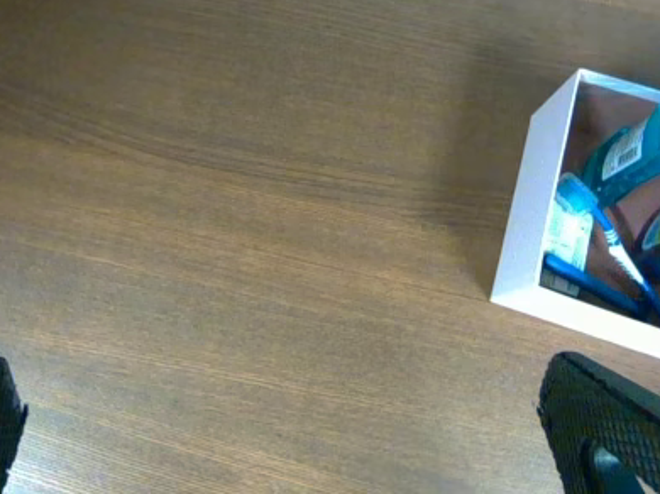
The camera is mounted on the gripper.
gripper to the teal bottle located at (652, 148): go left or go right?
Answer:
Right
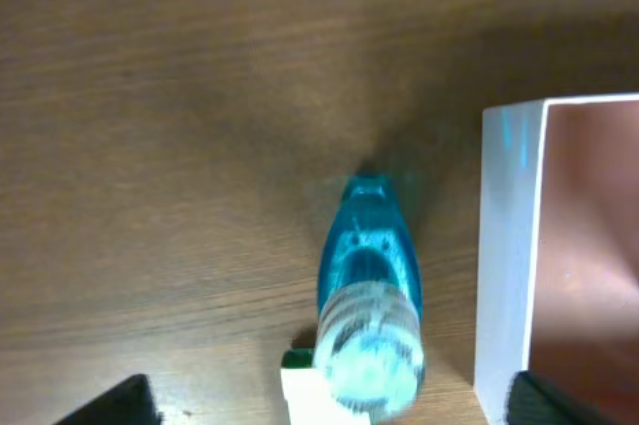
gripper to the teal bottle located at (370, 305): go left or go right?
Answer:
Right
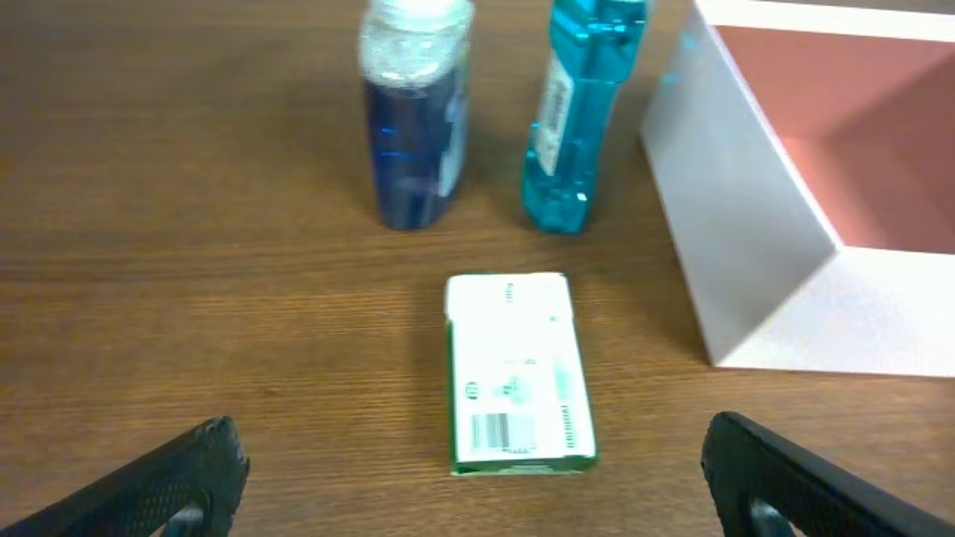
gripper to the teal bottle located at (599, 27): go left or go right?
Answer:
Right
